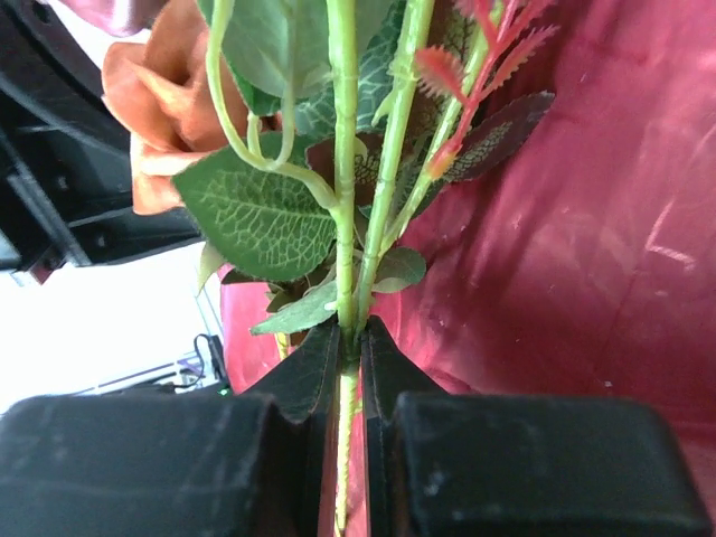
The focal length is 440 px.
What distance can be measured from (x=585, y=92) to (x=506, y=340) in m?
0.064

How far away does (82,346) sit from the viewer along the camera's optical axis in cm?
78.3

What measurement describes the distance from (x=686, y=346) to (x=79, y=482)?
93 millimetres

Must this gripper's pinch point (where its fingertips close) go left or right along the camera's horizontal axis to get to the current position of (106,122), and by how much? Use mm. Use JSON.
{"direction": "left", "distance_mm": 94}

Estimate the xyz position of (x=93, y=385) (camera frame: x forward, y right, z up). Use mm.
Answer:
(834, -512, -226)

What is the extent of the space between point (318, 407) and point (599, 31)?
0.281 feet

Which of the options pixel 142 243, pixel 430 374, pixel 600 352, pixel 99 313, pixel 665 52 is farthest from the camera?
pixel 99 313

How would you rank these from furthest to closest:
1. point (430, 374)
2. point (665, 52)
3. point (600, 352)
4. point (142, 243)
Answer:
point (142, 243) > point (430, 374) > point (600, 352) > point (665, 52)

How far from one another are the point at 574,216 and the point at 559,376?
40 millimetres

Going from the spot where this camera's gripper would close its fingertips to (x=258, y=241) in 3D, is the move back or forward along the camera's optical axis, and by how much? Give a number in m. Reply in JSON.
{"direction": "back", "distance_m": 0.037}

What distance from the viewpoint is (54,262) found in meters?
0.182

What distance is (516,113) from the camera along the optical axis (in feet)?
0.309

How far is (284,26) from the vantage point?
0.260 feet

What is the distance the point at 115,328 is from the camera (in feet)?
2.619

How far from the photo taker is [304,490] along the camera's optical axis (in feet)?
0.199

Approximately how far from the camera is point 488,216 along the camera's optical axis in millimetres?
116

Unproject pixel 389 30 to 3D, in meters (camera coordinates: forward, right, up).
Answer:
(0.088, 0.006, 0.048)

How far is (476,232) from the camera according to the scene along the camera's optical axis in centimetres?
12.1

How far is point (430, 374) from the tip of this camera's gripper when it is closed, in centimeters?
3.5

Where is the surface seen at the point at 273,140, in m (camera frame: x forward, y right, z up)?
(0.100, -0.020, 0.029)

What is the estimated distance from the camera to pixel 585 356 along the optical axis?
0.323 feet

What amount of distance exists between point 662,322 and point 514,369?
0.143 feet

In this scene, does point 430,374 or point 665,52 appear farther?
point 430,374

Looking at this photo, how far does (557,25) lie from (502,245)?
5.0cm

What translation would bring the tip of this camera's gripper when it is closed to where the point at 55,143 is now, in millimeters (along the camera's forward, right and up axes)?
(18, -115, 66)

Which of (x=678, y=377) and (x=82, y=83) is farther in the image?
(x=82, y=83)
